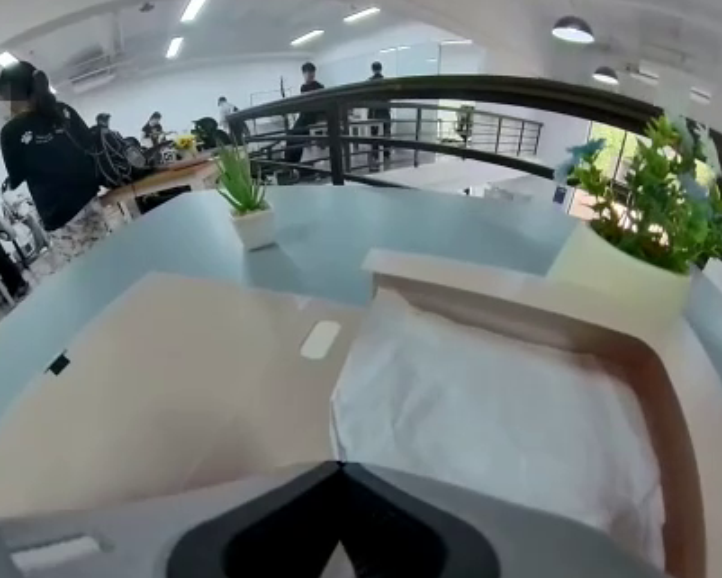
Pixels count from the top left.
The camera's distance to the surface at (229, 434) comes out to 136 mm.
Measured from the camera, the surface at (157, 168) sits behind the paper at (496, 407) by 1217 mm.
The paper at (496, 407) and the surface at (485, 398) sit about 9 mm from each other.
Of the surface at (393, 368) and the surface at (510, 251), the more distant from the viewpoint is the surface at (510, 251).
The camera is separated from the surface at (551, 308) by 138 mm.
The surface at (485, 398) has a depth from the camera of 155 mm.
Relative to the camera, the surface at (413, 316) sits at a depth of 198 mm.
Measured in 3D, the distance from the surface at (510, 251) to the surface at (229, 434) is 337 mm.
